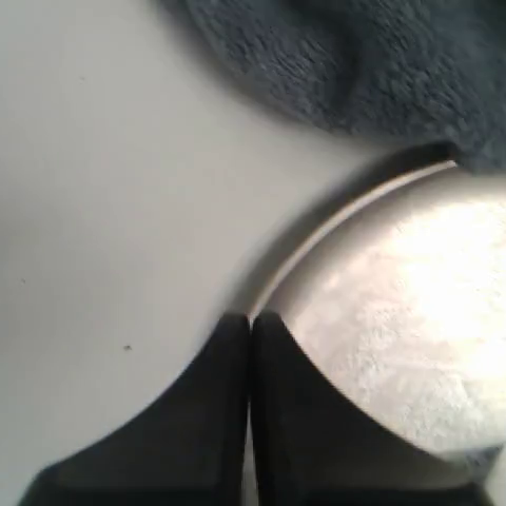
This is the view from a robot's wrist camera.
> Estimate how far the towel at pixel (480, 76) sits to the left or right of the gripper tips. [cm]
Something like 7.1 centimetres to the right.
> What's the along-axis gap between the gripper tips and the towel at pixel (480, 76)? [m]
0.065 metres in the pointing direction.
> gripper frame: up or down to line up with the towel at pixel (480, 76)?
Shift up.
